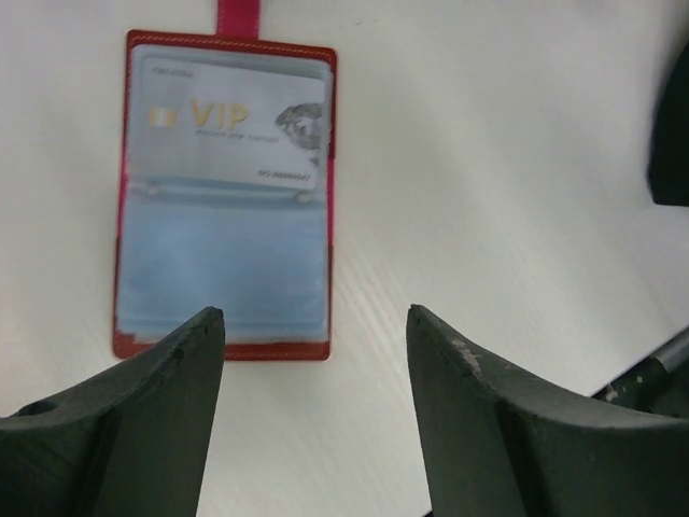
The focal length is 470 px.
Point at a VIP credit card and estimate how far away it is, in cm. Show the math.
Position in the image: (226, 124)
Edge pixels: (129, 114), (328, 129)
Size in the image = sqrt((328 - 129)^2 + (129 - 114)^2) = 200 px
Physical size ≈ 9.6 cm
Depth = focal length * physical size / size in the image = 470 * 9.6 / 200 = 22.6 cm
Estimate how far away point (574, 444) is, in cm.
5.1
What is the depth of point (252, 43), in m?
0.233
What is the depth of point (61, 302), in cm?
21.7
